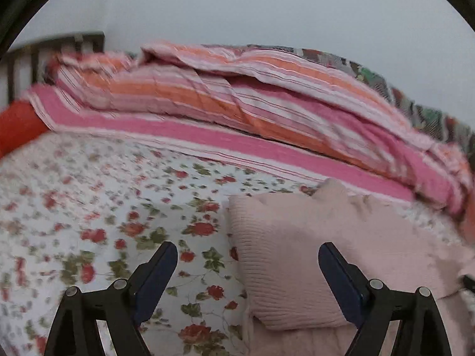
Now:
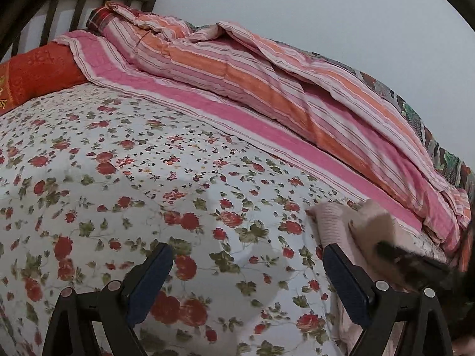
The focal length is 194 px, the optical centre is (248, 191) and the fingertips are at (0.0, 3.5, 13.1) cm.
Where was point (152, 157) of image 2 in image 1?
[82, 187]
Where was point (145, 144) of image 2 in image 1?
[79, 176]
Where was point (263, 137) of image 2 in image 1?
[196, 143]
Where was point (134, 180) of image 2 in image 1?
[66, 209]
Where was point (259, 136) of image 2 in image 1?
[192, 143]
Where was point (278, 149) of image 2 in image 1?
[212, 150]
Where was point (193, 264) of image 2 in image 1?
[93, 270]
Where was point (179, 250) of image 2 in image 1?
[86, 260]
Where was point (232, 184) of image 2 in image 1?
[145, 196]
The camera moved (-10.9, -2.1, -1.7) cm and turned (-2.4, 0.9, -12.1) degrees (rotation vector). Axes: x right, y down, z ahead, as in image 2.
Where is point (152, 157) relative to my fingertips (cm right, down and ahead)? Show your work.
Match in image 1: (82, 187)
Lens distortion: too large to triangulate
Estimated depth ≈ 20.6 cm
Right of the camera ≈ -11.2 cm
Down from the camera ≈ -4.0 cm
Offset = (right, down, depth) − fingertips = (-11.2, -4.0, 20.6) − (0.0, 3.5, 13.1) = (-11.2, -7.5, 7.5) cm
Between the fingers? no
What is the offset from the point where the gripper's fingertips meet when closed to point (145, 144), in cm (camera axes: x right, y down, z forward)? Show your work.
Match in image 1: (79, 176)
Lens distortion: too large to triangulate
Estimated depth ≈ 21.8 cm
Right of the camera ≈ -13.1 cm
Down from the camera ≈ -6.0 cm
Offset = (right, down, depth) − fingertips = (-13.1, -6.0, 21.8) − (0.0, 3.5, 13.1) = (-13.1, -9.5, 8.7) cm
Between the fingers? no
